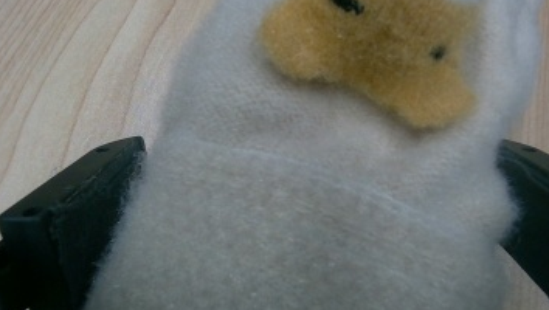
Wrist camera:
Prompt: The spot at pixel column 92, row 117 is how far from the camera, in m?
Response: I'd estimate 0.109 metres.

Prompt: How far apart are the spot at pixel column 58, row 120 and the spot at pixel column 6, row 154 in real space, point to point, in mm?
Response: About 17 millimetres apart.

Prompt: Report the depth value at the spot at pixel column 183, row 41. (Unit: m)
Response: Roughly 0.119 metres.

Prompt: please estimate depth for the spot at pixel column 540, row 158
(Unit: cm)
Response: The camera is 7.2 centimetres from the spot at pixel column 540, row 158.

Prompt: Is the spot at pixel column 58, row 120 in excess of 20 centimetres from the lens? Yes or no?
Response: no

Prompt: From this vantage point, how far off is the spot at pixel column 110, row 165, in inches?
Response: 2.9 inches.

